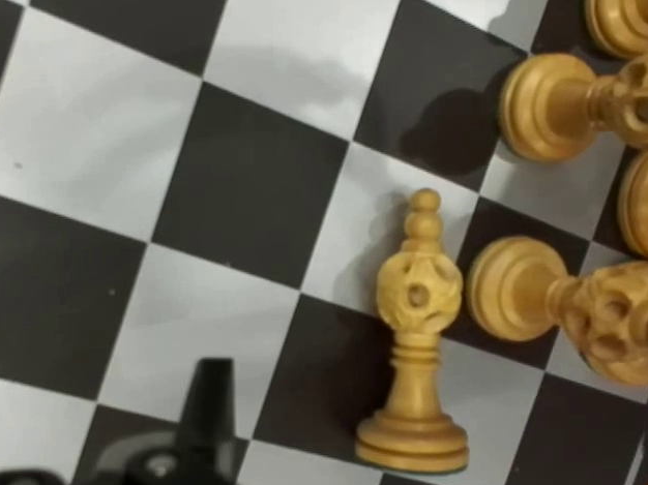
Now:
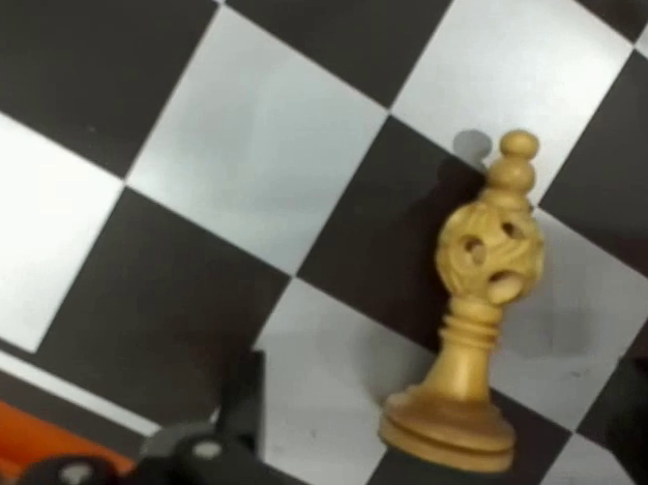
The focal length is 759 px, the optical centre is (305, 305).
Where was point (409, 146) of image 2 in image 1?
[123, 424]
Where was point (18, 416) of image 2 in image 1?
out of view
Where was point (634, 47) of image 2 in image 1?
[300, 292]
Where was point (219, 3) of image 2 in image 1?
out of view
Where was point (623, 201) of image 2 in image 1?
[327, 413]
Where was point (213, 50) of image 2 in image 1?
out of view
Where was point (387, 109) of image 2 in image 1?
[95, 400]
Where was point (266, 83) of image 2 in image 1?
out of view
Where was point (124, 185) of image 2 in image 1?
out of view
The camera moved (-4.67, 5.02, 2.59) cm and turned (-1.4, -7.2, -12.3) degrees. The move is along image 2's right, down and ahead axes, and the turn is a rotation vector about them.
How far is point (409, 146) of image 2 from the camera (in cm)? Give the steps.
Same point in image 1: (123, 424)
Lens distortion: small
Corrected for the turn = (123, 424) rotated by (1.4, 7.2, 12.3) degrees = (203, 372)
Parallax in y = 372 - 146 = 226 px
Pixels from centre = 372 - 305 = 67 px
Depth = (focal length * move down - pixels from centre * move ahead) / parallax = (759 * 5.02 - 67 * 2.59) / 226 = (3810.18 - 173.53) / 226 = 3636.65 / 226 = 16.1 cm
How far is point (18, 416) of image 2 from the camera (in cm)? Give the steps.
Same point in image 1: out of view, so can't triangulate
Estimated depth ≈ 16.0 cm
